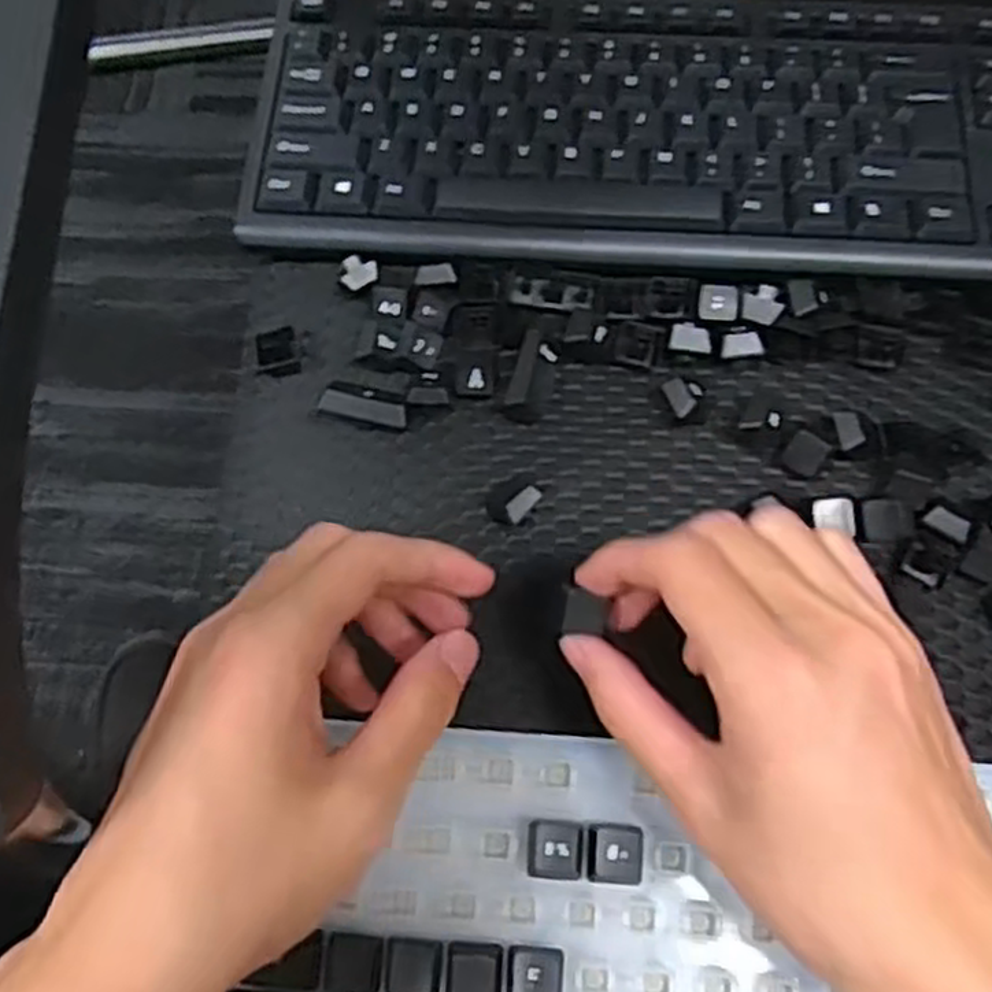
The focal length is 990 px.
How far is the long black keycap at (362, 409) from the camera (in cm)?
38.2
